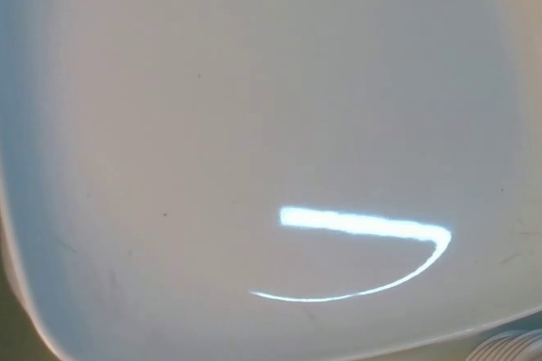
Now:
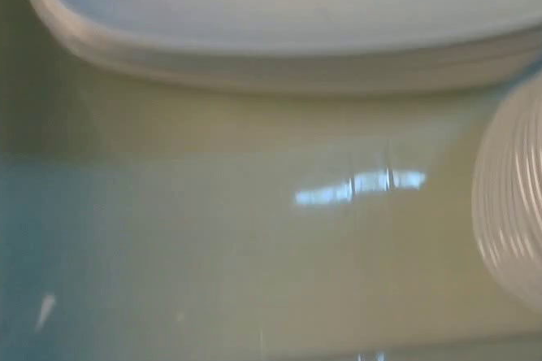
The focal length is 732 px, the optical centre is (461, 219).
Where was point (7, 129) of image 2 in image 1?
out of view
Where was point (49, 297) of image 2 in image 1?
out of view
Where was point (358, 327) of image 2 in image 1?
out of view
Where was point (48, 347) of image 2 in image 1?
out of view
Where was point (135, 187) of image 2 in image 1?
out of view
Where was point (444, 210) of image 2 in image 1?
out of view
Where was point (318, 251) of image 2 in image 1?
out of view
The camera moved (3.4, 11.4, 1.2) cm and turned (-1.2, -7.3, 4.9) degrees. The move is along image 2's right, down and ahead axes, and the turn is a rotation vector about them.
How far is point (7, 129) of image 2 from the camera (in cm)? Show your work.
Same point in image 1: out of view, so can't triangulate
Estimated depth ≈ 30.6 cm
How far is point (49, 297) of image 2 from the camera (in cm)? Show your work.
Same point in image 1: out of view, so can't triangulate
Estimated depth ≈ 29.6 cm
